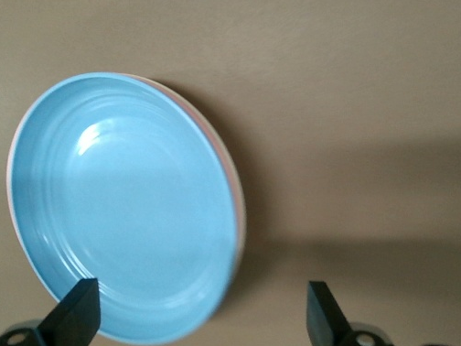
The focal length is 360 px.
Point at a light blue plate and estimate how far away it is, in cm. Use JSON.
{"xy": [124, 193], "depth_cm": 28.4}
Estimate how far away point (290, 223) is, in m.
0.253
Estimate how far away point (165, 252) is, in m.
0.276
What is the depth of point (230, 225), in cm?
22.8
